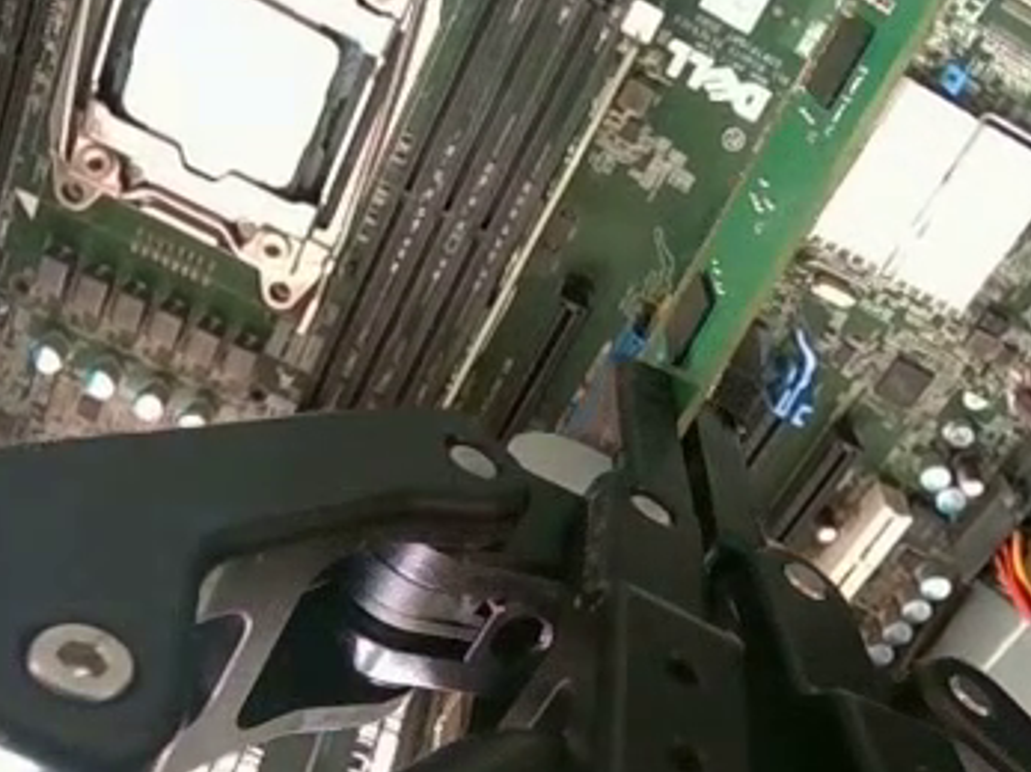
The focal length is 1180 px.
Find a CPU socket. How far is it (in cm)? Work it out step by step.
Pixel: (254, 37)
Edge pixels: (80, 18), (392, 126)
Apparent span = √((392 − 80)² + (126 − 18)²) = 330 px
Real span ≈ 7.5 cm
Depth = focal length × real span / apparent span = 1180 × 7.5 / 330 = 26.8 cm
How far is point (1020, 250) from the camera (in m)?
0.289
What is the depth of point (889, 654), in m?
0.343
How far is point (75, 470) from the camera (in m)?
0.089
